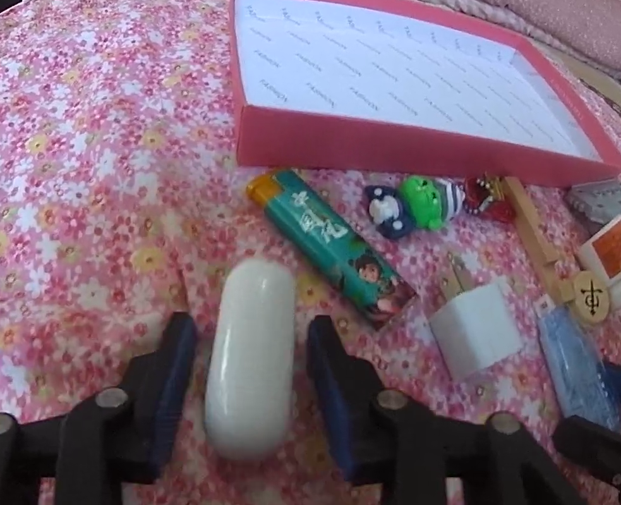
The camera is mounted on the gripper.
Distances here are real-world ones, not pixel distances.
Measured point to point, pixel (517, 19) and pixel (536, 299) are 87 centimetres apart.
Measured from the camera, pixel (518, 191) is 19 centimetres away.
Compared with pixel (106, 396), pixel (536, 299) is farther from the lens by 9 centimetres.
